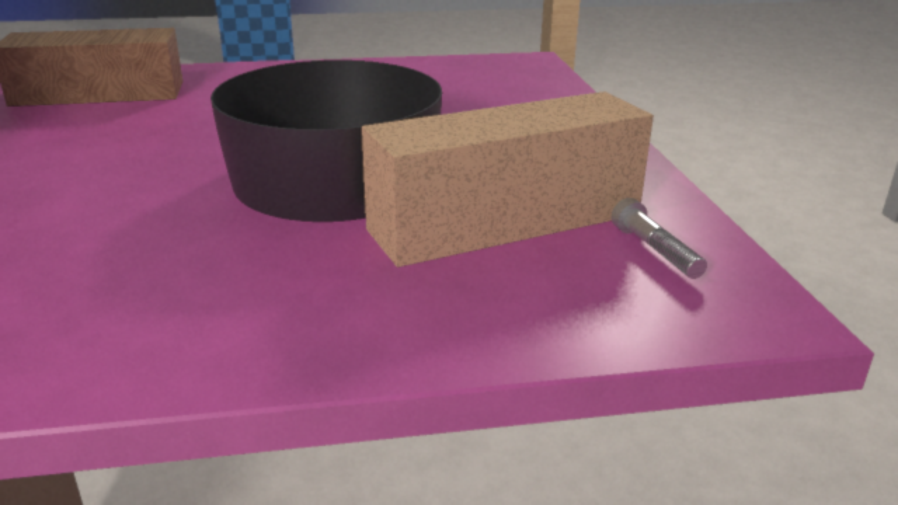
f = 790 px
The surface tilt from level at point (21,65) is 90°.
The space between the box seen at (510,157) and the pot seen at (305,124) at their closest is 1.2 cm.
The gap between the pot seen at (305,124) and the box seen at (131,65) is 19.1 cm.
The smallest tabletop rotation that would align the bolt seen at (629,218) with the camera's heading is 21°.
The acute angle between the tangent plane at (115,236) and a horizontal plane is 0°.
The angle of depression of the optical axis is 29°.
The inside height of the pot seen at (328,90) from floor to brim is 7.3 cm.
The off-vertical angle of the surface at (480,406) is 0°.
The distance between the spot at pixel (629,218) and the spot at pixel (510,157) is 10.3 cm.
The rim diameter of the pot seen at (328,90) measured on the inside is 17.9 cm.
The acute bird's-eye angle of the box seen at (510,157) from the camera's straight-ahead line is 65°.
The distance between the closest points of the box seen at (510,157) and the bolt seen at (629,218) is 1.0 cm.
